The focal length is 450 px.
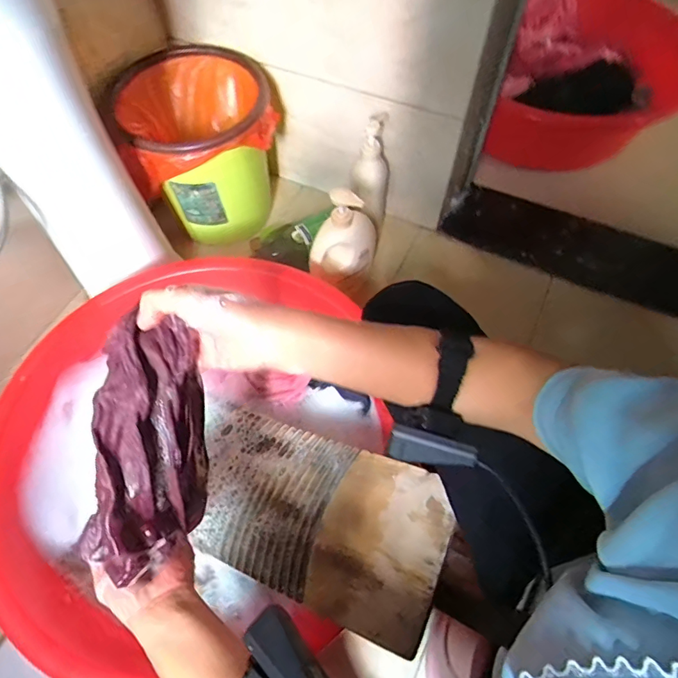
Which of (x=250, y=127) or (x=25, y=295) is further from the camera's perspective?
(x=25, y=295)

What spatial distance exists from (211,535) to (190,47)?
83.3 centimetres

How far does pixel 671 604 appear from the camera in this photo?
0.666 feet

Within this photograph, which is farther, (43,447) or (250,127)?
(250,127)

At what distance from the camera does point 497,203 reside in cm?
103.5

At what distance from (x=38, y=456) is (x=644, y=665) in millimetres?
699

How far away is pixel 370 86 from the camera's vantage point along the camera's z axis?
804 mm

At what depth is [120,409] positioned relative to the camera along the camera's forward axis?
1.147 feet

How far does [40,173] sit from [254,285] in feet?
1.101

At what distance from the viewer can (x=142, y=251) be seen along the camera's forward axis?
804 mm

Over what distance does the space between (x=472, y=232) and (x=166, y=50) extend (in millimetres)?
742

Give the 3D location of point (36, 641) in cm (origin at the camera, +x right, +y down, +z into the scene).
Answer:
(-34.0, 34.0, 50.8)

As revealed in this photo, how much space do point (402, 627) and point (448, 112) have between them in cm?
75.5

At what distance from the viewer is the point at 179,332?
364 mm

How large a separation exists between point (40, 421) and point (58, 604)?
0.800 feet

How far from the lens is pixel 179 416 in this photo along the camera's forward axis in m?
0.386

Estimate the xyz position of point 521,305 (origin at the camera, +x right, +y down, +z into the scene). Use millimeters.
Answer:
(378, -70, 935)

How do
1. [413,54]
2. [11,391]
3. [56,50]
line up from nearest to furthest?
1. [56,50]
2. [11,391]
3. [413,54]

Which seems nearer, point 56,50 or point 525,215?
point 56,50

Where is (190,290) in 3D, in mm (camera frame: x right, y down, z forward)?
(-112, -37, 342)

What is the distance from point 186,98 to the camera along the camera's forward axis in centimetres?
87.9

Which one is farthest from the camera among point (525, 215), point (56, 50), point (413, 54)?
point (525, 215)

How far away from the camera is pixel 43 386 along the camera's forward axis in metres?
0.663
